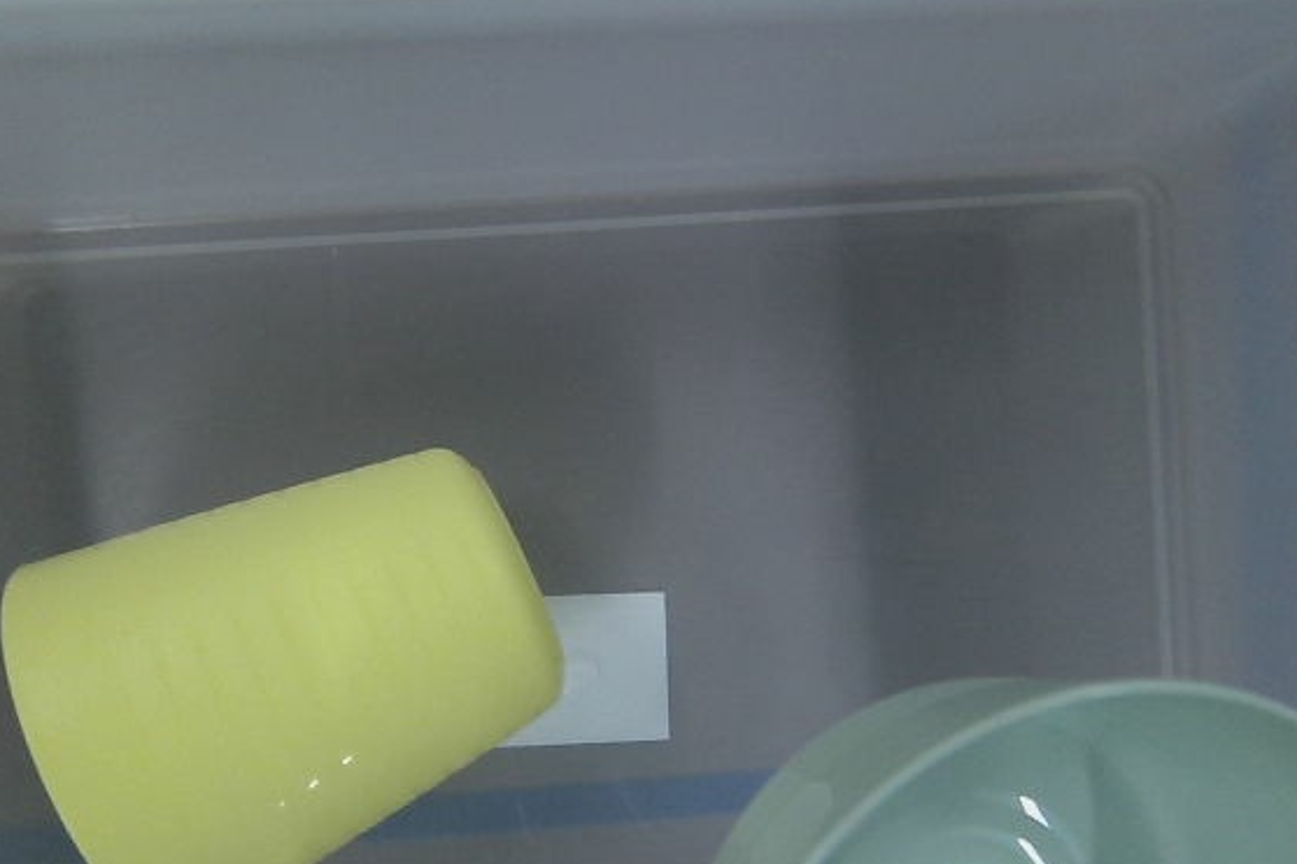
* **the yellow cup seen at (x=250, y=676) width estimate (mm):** 82
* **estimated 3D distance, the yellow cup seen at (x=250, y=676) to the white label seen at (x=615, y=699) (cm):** 10.0
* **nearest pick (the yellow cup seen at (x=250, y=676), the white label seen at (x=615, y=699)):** yellow cup
